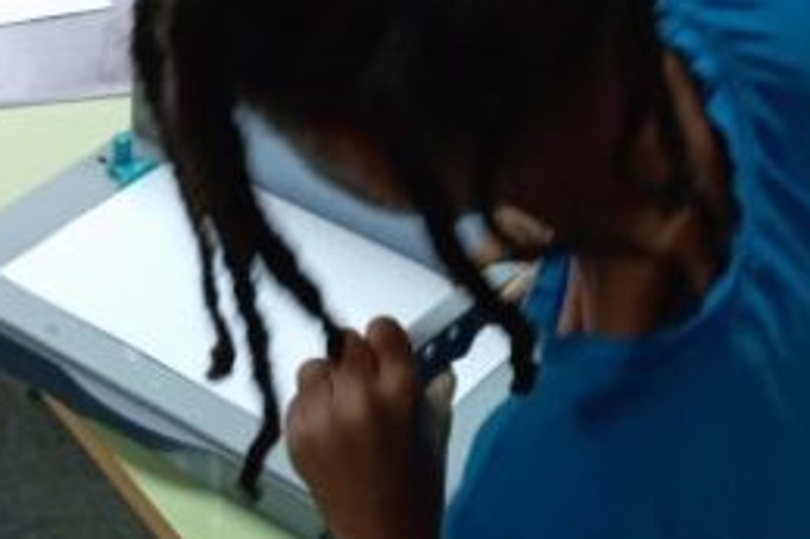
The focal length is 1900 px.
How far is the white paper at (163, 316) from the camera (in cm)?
123.1
